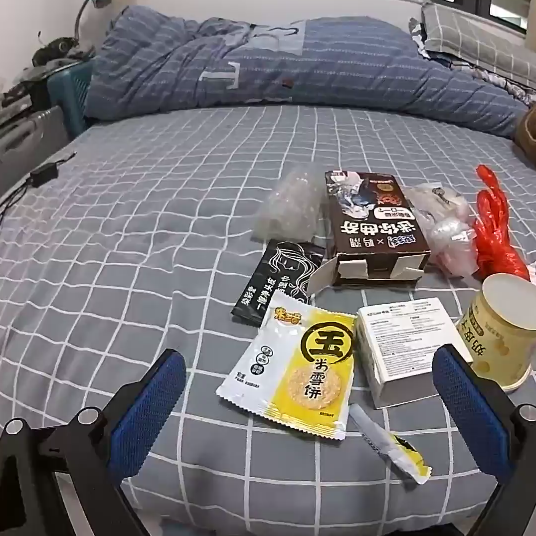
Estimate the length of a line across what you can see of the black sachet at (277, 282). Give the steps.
Physical size: about 5.8 cm
Edges: (255, 270), (307, 299)
Size in the image = sqrt((307 - 255)^2 + (299 - 270)^2) = 60 px
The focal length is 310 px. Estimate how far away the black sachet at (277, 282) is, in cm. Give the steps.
Distance = focal length * physical size / size in the image = 310 * 5.8 / 60 = 30.0 cm
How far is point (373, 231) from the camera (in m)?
0.288
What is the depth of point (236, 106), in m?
0.827
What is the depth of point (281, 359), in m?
0.220
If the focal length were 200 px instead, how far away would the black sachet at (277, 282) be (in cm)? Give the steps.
Distance = focal length * physical size / size in the image = 200 * 5.8 / 60 = 19.3 cm
